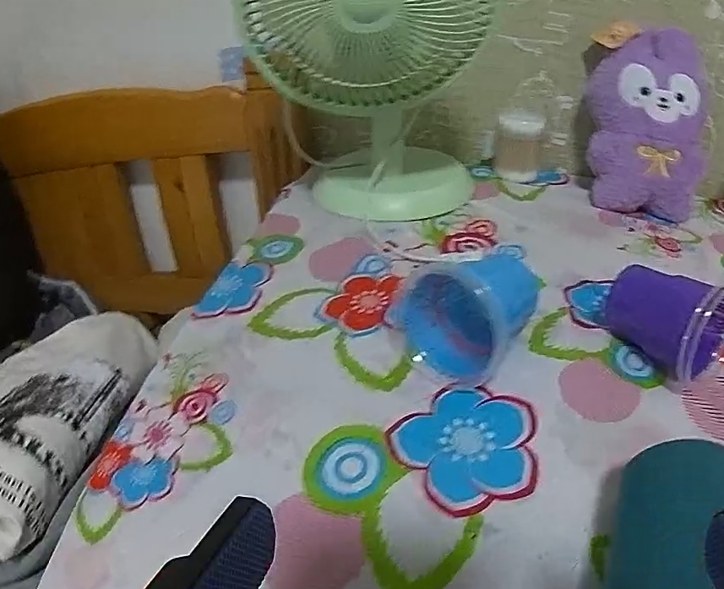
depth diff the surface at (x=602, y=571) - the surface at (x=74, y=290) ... -24.5 in.
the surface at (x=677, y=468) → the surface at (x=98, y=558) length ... 11.8 in.
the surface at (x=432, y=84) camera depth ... 16.6 in.
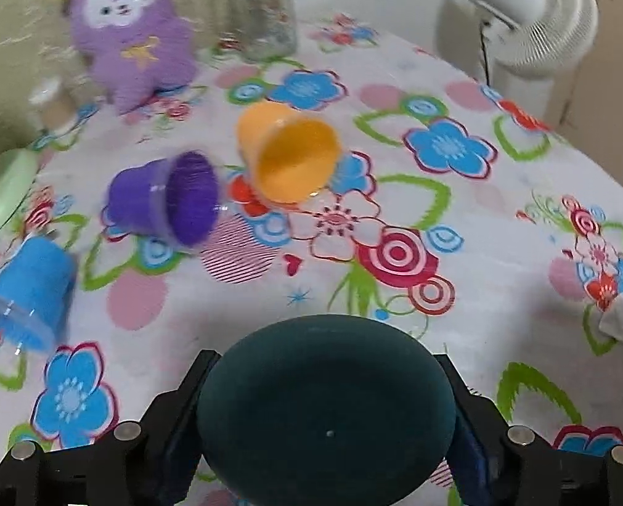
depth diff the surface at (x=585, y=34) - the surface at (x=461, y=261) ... 8.6 in.
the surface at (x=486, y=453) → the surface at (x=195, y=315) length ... 8.6 in.
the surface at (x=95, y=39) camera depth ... 13.9 in.
